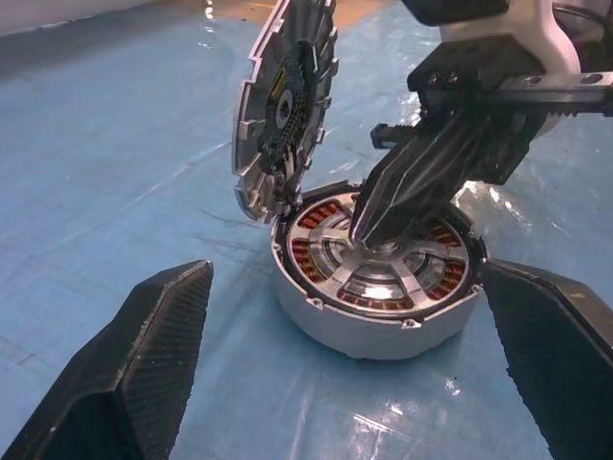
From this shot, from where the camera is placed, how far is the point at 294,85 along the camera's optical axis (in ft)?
0.522

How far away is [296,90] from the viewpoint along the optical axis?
163 millimetres

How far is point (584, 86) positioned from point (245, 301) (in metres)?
0.156

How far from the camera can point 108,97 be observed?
362 millimetres

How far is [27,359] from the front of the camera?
156mm

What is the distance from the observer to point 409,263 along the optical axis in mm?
168

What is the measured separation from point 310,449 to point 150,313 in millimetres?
94

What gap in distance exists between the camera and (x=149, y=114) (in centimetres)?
33.6

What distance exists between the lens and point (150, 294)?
0.078 m

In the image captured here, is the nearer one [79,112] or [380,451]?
[380,451]

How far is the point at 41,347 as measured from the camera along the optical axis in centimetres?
16.1

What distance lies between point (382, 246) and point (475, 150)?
0.055 metres

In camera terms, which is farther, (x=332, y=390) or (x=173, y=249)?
(x=173, y=249)

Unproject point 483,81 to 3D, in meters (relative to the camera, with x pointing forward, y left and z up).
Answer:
(0.152, -0.068, 0.058)

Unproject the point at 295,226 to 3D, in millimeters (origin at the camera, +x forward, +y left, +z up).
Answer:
(181, 5, 2)

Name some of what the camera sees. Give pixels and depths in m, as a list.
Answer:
- motor housing [371, 328]: 0.142 m
- spoked rotor [381, 266]: 0.164 m
- lid [281, 109]: 0.155 m

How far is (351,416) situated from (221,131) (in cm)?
24.3

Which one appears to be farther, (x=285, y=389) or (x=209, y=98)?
(x=209, y=98)
